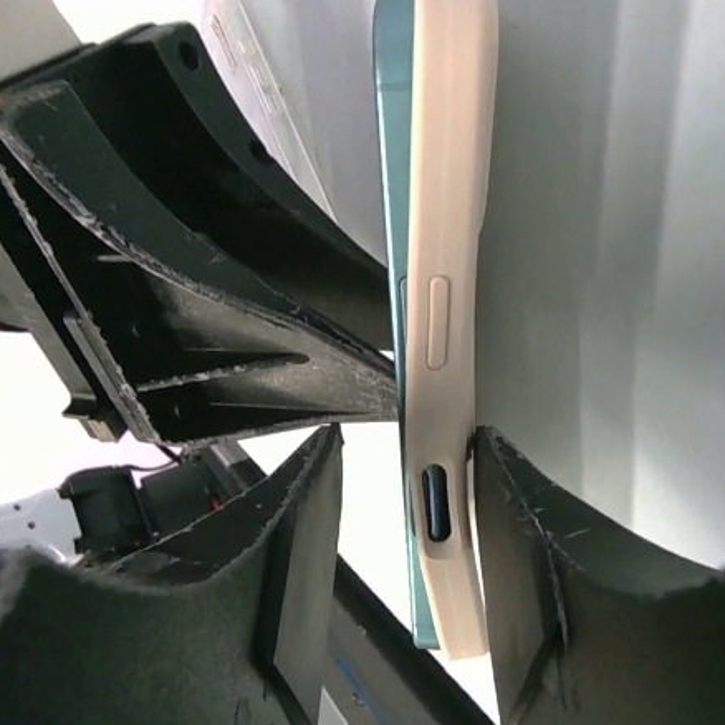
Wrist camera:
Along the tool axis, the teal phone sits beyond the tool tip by 4.0 cm.
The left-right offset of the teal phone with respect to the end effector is 0.2 cm left.
